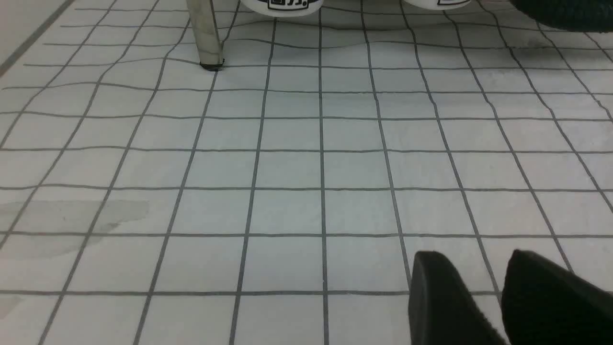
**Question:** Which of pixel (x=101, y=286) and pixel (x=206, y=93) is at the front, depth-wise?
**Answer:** Pixel (x=101, y=286).

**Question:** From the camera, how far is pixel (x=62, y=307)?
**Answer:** 23.3 cm.

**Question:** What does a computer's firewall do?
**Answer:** It filters network traffic to block unwanted connections.

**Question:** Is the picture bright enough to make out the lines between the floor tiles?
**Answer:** Yes, the light is good enough that the dark lines between the tiles show clearly.

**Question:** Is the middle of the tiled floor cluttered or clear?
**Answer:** The middle of the tiled floor is clear, with nothing lying on it.

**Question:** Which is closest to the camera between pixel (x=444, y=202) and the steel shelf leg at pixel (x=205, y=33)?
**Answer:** Pixel (x=444, y=202).

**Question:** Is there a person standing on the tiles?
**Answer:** No, nobody is visible.

